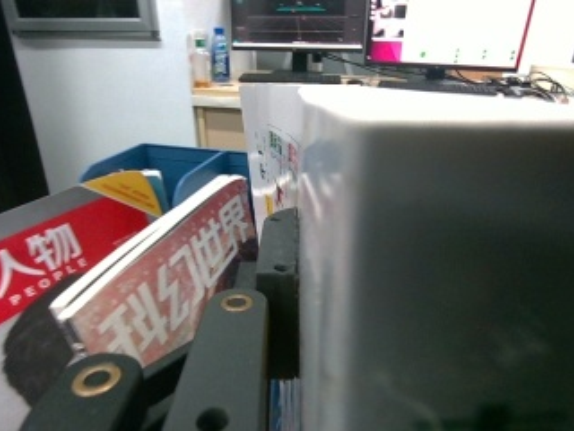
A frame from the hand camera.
pixel 390,74 observed depth: 1.70 m
camera range to pixel 461,49: 1.52 m
pixel 151,316 range from camera: 0.22 m
range to pixel 185,22: 1.39 m
sensor-to-pixel 171,191 distance: 0.37 m
camera depth of pixel 327,76: 1.66 m
pixel 49,110 depth (from camera): 1.67 m
point-to-point distance pixel 461,49–pixel 185,22: 1.06 m
